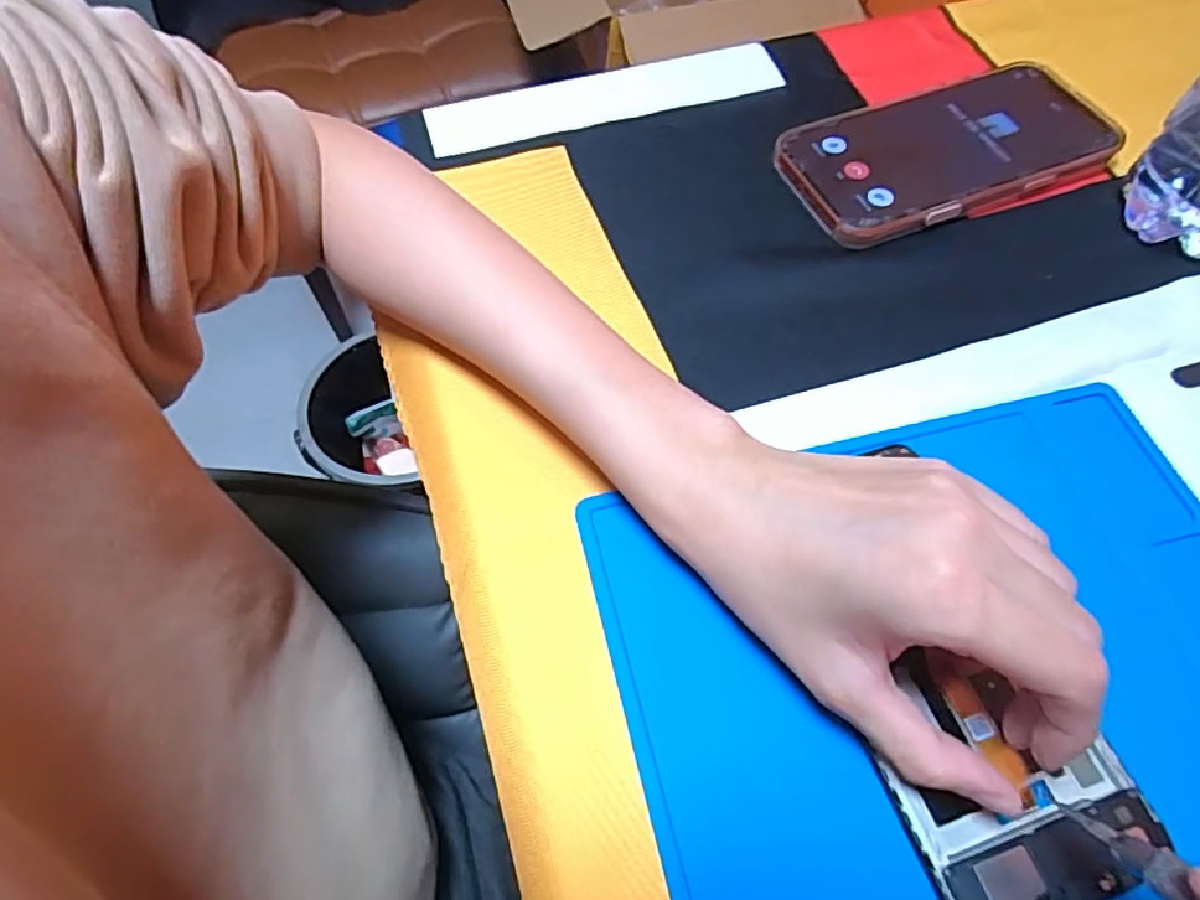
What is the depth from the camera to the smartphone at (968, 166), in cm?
35.9
